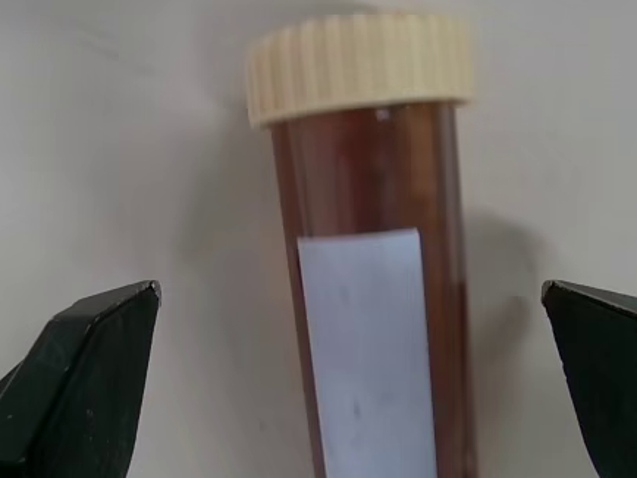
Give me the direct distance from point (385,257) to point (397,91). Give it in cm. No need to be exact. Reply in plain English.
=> The straight-line distance between point (385,257) and point (397,91) is 2 cm.
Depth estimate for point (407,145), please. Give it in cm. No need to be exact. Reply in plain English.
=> Point (407,145) has a depth from the camera of 9 cm.
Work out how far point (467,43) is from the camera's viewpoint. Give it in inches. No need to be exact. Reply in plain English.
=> Measured from the camera, point (467,43) is 4 in away.
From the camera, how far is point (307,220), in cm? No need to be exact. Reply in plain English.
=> The range from the camera to point (307,220) is 9 cm.
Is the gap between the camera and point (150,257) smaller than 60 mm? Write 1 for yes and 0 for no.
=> 0
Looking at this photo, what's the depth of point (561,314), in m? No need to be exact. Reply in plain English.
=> Point (561,314) sits 0.10 m from the camera.
